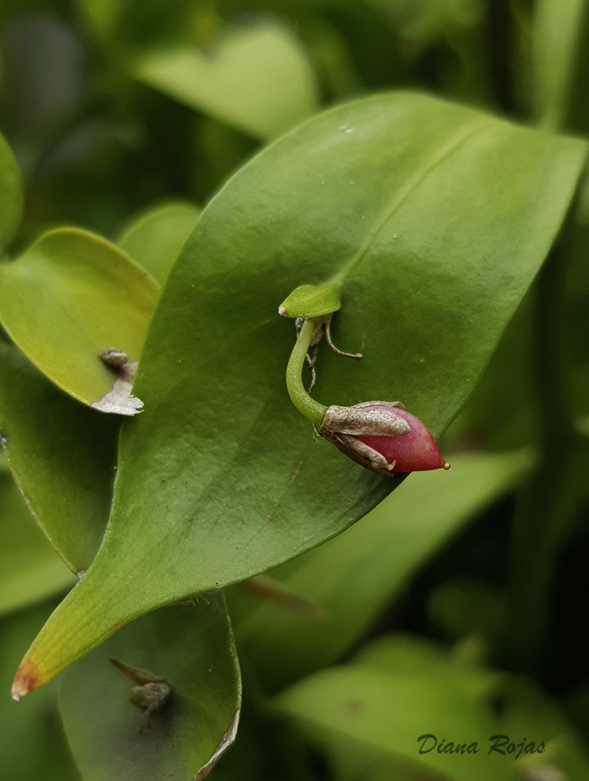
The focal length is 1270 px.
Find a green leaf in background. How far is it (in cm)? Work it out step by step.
Pixel: (364, 567)
Edges: (250, 661), (520, 453)
Size in the image = sqrt((520 - 250)**2 + (661 - 453)**2) = 341 px
Real size ~ 4.9 cm
Depth = focal length * real size / size in the image = 1270 * 4.9 / 341 = 18.2 cm
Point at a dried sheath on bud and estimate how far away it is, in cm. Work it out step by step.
Pixel: (382, 437)
Edges: (323, 418), (448, 465)
Size in the image = sqrt((448 - 323)**2 + (465 - 418)**2) = 134 px
Real size ~ 1.2 cm
Depth = focal length * real size / size in the image = 1270 * 1.2 / 134 = 11.4 cm
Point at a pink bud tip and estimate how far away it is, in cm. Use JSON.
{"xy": [407, 446], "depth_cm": 11.7}
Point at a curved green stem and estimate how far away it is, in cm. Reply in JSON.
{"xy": [297, 377], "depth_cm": 12.1}
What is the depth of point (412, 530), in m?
0.187
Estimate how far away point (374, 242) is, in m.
0.132
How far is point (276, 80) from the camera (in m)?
0.223
